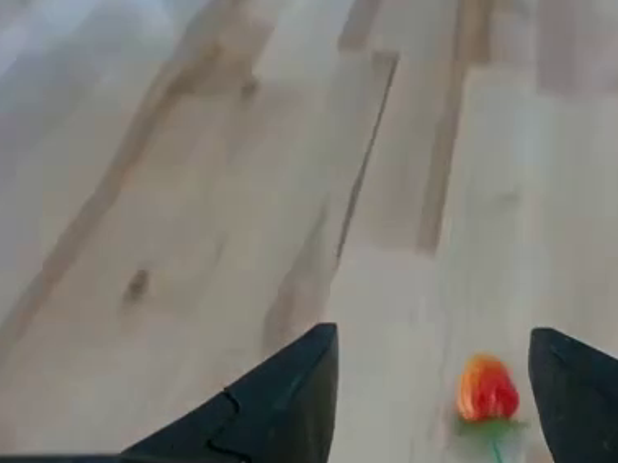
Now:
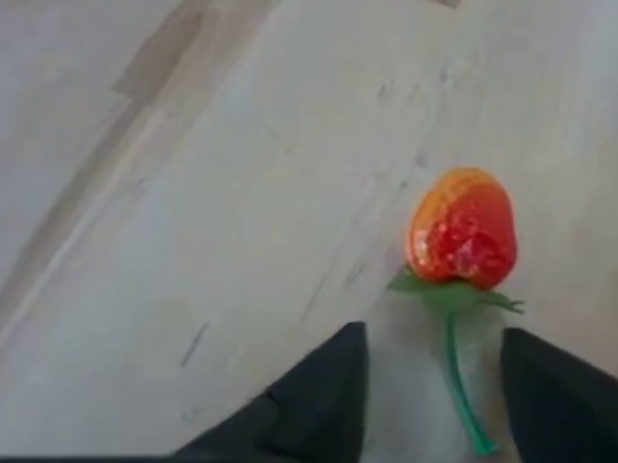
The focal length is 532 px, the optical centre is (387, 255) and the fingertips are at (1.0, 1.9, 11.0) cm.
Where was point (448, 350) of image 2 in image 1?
[498, 460]
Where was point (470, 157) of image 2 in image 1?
[474, 344]
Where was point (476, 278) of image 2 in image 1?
[502, 414]
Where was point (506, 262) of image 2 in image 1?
[514, 400]
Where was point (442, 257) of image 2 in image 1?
[481, 408]
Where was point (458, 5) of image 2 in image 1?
[436, 251]
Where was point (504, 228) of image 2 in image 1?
[508, 381]
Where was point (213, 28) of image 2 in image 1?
[301, 301]
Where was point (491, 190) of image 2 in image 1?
[495, 363]
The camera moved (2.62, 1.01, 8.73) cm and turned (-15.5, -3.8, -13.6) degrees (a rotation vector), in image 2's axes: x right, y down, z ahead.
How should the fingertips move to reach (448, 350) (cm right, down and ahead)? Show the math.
In image 1: (498, 460)
Lens distortion: small
With the camera's turn undone = (498, 460) rotated by (15.5, 3.8, 13.6) degrees = (494, 332)
Disparity in x = 494 - 448 = 46 px
Pixels from centre = 494 - 387 = 107 px
Depth = (focal length * move right - pixels from centre * move ahead) / disparity = (532 * 2.62 - 107 * 8.73) / 46 = (1393.84 - 934.11) / 46 = 459.73 / 46 = 10.0 cm
Right of the camera = (x - centre x) * depth / focal length = (448 - 387) * 10.0 / 532 = 1.1 cm
Down from the camera = (y - centre y) * depth / focal length = (350 - 255) * 10.0 / 532 = 1.8 cm
From the fingertips = (right, down, depth) - fingertips = (1.1, 1.8, 10.0) - (1.0, 1.9, 11.0) = (0.1, -0.1, -1.0) cm
Between the fingers? yes
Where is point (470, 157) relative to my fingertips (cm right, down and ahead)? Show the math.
In image 1: (474, 344)
Lens distortion: small
With the camera's turn undone = (474, 344) rotated by (15.5, 3.8, 13.6) degrees = (503, 223)
Disparity in y = 223 - 157 = 66 px
Pixels from centre = 223 - 255 = -32 px
Depth = (focal length * move down - pixels from centre * move ahead) / disparity = (532 * 1.01 - (-32) * 8.73) / 66 = (537.32 - (-279.36)) / 66 = 816.68 / 66 = 12.4 cm
Right of the camera = (x - centre x) * depth / focal length = (470 - 387) * 12.4 / 532 = 1.9 cm
Down from the camera = (y - centre y) * depth / focal length = (157 - 255) * 12.4 / 532 = -2.3 cm
From the fingertips = (right, down, depth) - fingertips = (1.9, -2.3, 12.4) - (1.0, 1.9, 11.0) = (0.9, -4.2, 1.4) cm
Between the fingers? no
